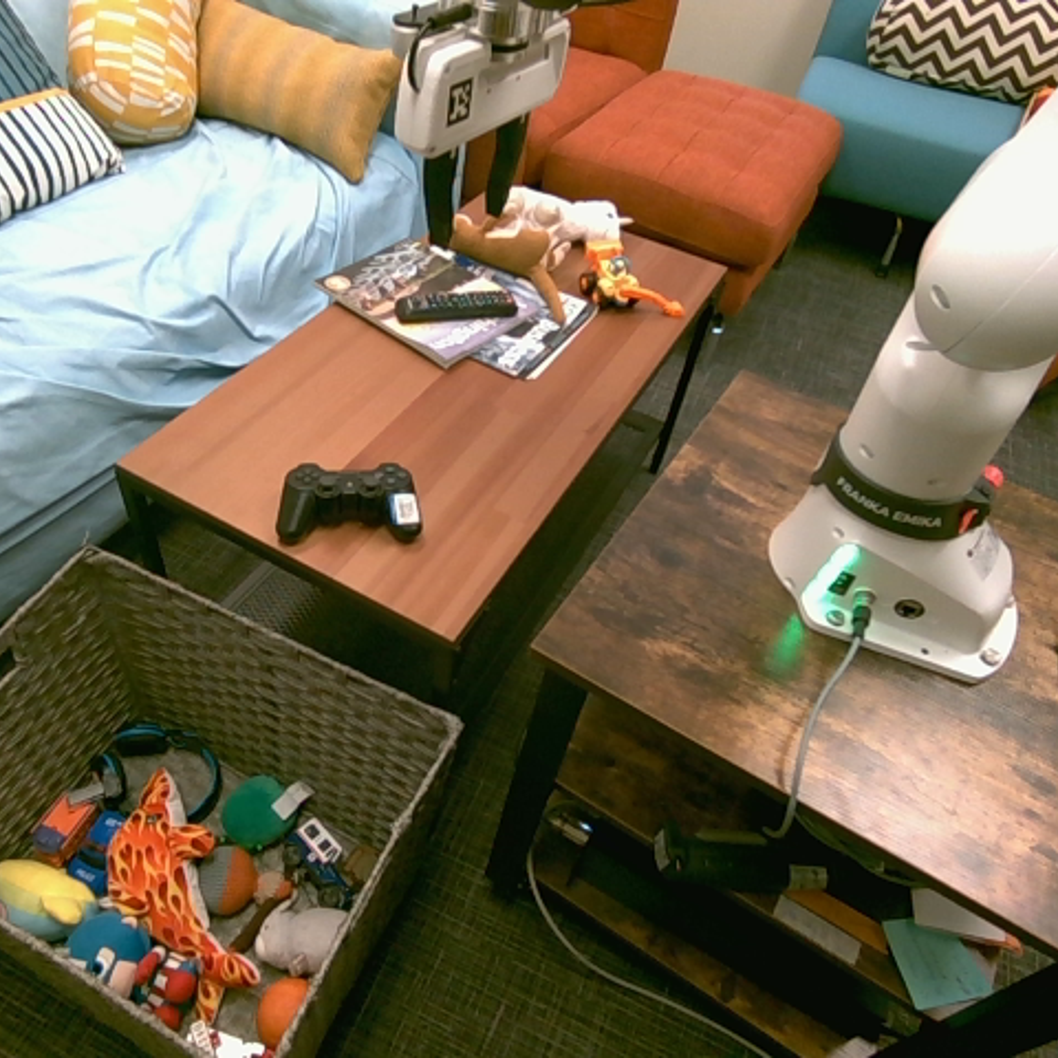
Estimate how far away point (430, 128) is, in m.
0.65
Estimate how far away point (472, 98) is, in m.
0.68
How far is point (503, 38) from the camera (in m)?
0.65
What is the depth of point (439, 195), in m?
0.73
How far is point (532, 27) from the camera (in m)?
0.66
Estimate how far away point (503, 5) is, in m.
0.63
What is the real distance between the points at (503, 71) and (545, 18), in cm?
5.1
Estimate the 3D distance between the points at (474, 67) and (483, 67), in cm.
1.7
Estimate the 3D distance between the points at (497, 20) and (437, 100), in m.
0.07
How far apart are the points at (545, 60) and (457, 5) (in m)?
0.13
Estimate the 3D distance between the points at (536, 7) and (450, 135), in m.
0.14
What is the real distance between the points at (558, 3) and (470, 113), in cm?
15.8
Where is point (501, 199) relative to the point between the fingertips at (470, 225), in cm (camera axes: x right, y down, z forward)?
2.9, -2.9, 1.1
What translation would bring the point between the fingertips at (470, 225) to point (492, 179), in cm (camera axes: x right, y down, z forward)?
2.1, -4.5, 0.4
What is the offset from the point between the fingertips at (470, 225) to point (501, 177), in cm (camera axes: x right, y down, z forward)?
2.9, -4.4, -0.3
